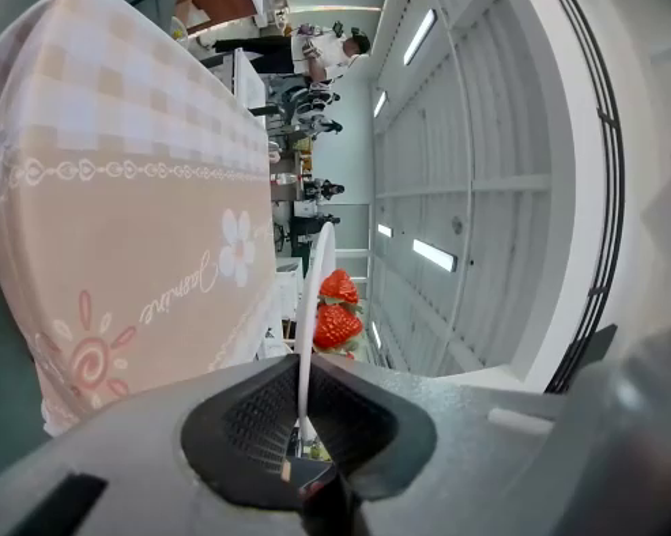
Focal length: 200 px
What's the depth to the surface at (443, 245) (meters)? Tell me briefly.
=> Maybe 3.1 metres.
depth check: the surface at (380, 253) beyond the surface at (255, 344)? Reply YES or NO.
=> YES
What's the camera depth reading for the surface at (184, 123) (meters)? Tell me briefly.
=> I'd estimate 0.2 metres.
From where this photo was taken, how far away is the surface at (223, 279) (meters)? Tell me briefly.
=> I'd estimate 0.4 metres.
